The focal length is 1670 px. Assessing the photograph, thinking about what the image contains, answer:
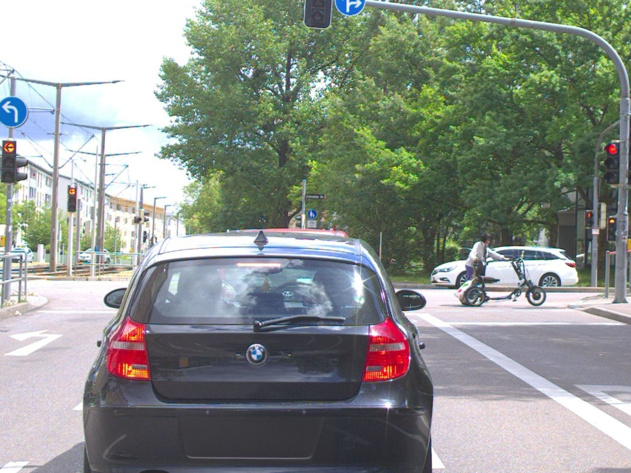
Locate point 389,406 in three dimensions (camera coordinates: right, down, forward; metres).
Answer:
(0.34, 0.78, 7.70)

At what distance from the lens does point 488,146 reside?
60044 millimetres

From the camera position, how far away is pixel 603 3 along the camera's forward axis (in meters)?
61.3

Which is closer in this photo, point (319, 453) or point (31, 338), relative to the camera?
point (319, 453)

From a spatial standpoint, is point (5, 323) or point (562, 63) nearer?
point (5, 323)

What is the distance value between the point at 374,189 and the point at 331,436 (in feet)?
215

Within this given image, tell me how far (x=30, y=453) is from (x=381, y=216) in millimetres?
65173

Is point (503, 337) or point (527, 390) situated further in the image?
point (503, 337)

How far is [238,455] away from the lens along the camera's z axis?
771cm

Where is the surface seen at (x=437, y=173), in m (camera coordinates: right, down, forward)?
(4.85, -2.50, 66.72)

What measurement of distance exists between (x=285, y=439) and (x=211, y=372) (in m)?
0.46

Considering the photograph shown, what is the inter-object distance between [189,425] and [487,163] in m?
54.6

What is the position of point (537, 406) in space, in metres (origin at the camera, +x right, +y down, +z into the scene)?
(1.85, 1.41, 13.92)

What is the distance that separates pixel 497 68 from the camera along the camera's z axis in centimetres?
6322

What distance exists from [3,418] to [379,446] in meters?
5.74

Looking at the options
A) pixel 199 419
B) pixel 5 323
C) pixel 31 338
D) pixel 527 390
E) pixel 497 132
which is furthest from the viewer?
pixel 497 132

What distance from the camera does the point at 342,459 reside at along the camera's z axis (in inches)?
300

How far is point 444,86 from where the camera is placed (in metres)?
77.4

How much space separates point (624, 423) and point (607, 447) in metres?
1.42

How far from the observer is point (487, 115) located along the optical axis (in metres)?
62.2

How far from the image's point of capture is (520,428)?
12378 mm

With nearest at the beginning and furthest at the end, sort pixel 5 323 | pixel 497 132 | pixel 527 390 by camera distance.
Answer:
1. pixel 527 390
2. pixel 5 323
3. pixel 497 132

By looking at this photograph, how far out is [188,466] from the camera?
7609 millimetres
